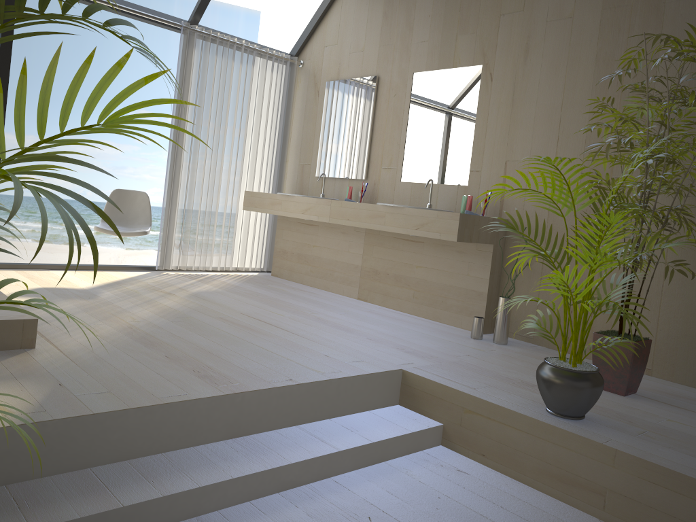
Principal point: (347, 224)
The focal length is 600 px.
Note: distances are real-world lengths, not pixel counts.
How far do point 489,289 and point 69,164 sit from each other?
12602 mm

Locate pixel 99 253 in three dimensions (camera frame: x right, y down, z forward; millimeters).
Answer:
(-5972, 680, 14465)

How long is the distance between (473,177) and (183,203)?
2449 millimetres

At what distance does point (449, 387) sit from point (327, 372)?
1.77 ft

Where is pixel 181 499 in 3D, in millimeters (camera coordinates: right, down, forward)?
(-500, 822, 1802)

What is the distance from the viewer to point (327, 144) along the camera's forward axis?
17.8 feet

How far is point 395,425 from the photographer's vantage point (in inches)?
101

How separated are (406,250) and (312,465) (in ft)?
8.24

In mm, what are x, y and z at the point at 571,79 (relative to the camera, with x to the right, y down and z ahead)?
(1401, -907, 3764)

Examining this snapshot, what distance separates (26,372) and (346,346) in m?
1.52

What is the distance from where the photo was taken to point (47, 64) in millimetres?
13593

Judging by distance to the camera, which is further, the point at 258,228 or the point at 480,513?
the point at 258,228

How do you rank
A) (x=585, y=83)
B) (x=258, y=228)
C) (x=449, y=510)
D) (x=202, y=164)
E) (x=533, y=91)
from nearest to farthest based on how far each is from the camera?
(x=449, y=510), (x=585, y=83), (x=533, y=91), (x=202, y=164), (x=258, y=228)

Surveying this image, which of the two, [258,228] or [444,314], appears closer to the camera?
[444,314]

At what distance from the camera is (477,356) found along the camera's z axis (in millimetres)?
3301

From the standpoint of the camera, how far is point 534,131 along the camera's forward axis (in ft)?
12.9

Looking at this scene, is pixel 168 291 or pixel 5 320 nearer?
pixel 5 320

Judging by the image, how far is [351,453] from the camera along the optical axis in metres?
2.28

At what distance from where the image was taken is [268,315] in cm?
379

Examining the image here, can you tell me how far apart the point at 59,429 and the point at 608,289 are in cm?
294

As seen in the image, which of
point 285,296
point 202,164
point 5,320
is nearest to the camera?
point 5,320

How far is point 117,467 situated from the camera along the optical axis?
1.91 metres

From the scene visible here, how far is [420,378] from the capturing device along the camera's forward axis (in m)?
2.76
